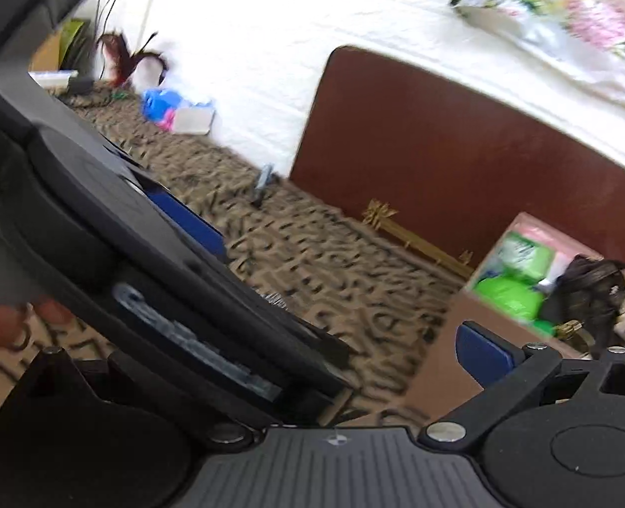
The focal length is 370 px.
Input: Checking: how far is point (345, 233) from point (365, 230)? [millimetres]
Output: around 42 millimeters
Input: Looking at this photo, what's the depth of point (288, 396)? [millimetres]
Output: around 83 millimeters
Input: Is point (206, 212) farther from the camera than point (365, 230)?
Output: no
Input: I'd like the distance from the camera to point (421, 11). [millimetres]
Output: around 445 millimeters
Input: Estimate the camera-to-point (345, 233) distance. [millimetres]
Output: around 505 millimeters
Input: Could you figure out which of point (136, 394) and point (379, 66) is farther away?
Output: point (379, 66)
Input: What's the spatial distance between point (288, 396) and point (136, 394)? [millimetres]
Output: around 34 millimeters
